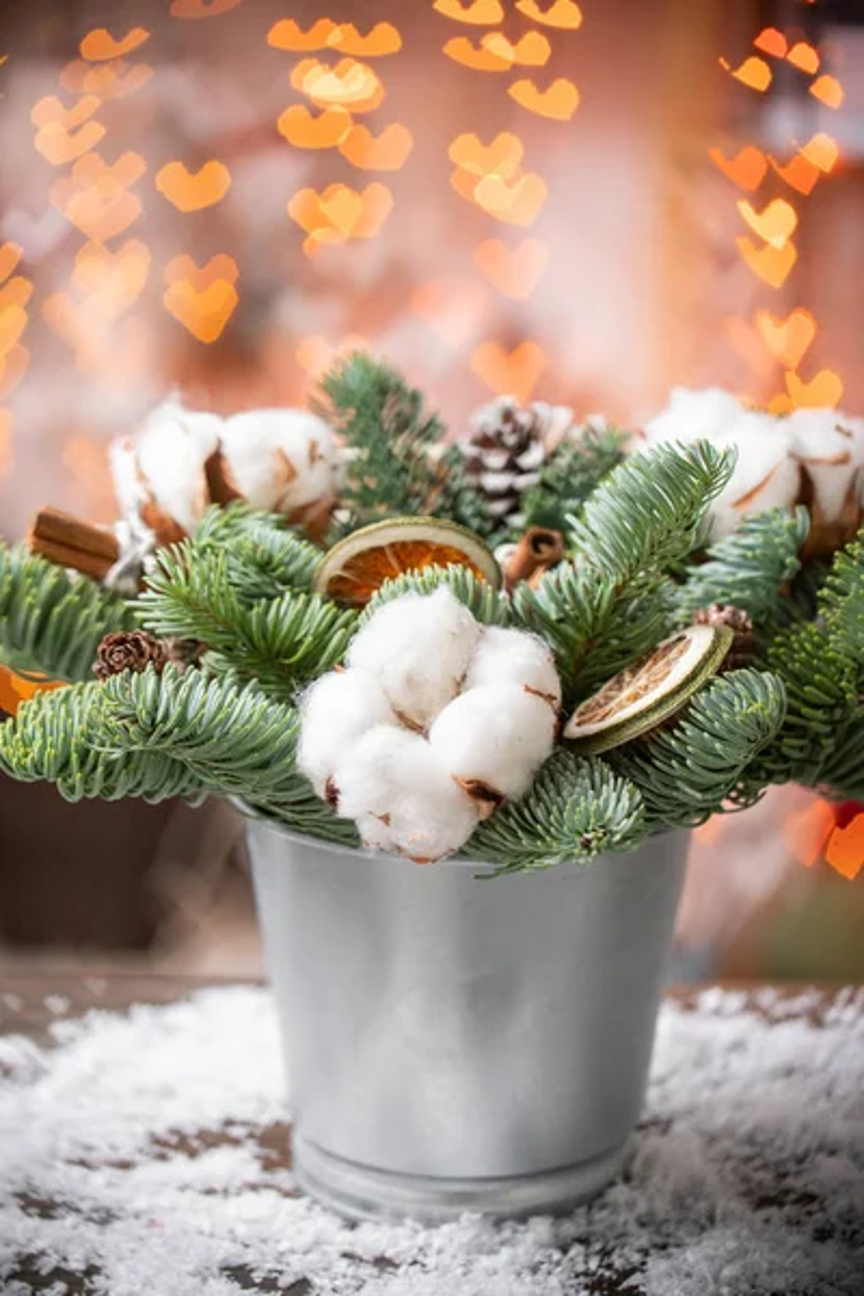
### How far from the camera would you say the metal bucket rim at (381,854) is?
25.8 in

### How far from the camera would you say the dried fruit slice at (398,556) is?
26.3 in

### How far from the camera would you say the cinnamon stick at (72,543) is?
29.2 in

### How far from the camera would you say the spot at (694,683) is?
24.5 in

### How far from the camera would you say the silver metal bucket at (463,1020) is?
26.6 in

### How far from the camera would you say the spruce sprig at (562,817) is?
23.8 in

